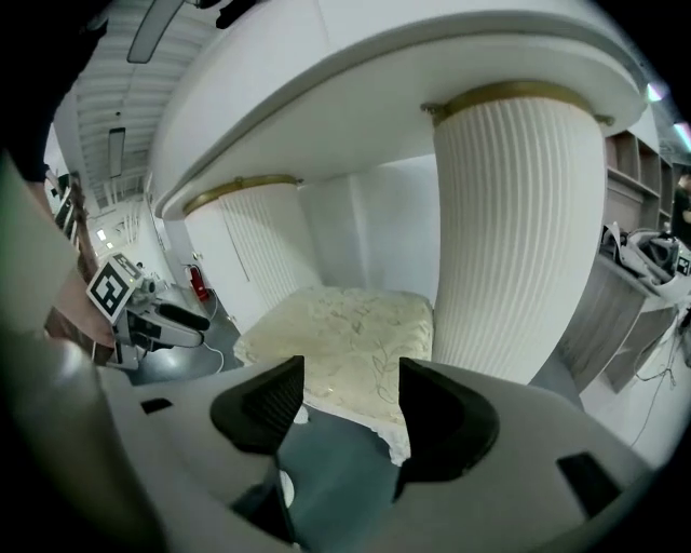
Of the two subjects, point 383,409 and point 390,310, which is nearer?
point 383,409

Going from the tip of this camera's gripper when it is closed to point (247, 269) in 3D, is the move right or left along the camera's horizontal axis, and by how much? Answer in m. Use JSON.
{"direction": "left", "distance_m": 0.251}

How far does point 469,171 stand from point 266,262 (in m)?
0.453

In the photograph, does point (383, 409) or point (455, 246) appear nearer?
point (383, 409)

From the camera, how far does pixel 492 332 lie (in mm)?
171

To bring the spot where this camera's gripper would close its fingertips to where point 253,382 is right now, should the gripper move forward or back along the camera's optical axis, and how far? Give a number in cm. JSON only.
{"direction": "back", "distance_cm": 5.0}

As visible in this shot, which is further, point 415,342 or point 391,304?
point 391,304

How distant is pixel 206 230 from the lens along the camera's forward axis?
319mm

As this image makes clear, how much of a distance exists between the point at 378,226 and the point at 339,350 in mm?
562

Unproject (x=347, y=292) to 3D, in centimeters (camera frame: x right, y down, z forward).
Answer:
(0.1, 3.8, 33.9)

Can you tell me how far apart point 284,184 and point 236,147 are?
238mm

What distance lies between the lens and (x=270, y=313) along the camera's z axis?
0.316 meters

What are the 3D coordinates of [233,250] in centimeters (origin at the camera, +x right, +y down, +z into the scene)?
(-28.1, -6.0, 35.7)

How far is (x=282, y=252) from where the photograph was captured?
1.439 ft

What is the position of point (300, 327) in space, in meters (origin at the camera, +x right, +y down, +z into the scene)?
(-0.078, 0.091, 0.263)

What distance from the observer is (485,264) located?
0.520 feet

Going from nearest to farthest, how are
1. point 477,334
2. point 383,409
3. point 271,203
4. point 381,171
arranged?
point 383,409, point 477,334, point 271,203, point 381,171

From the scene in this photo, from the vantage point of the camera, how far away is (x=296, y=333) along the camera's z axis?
25.3 centimetres

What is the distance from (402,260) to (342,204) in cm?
35.7

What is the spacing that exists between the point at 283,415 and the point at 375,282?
0.760m

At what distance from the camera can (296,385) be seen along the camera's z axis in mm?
82

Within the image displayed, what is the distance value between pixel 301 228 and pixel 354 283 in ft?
1.490

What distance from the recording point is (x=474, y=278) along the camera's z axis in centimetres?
17.7

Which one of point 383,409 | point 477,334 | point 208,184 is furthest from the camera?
point 208,184

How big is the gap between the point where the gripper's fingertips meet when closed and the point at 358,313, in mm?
168

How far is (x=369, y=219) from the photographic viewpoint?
2.169 ft

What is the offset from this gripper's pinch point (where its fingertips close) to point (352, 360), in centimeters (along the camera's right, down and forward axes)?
(1.4, 5.8, 8.9)
